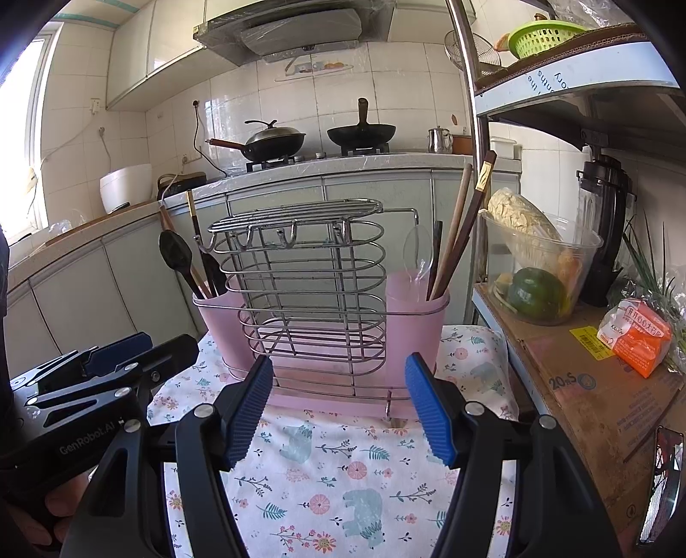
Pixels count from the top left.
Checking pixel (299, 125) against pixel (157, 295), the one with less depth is pixel (157, 295).
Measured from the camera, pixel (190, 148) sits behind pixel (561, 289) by 0.99m.
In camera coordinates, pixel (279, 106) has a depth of 1.20m.
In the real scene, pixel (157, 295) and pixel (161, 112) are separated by 1.34m, point to point.
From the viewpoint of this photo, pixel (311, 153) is 1.33m away.
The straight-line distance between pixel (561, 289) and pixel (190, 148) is 1.90m.
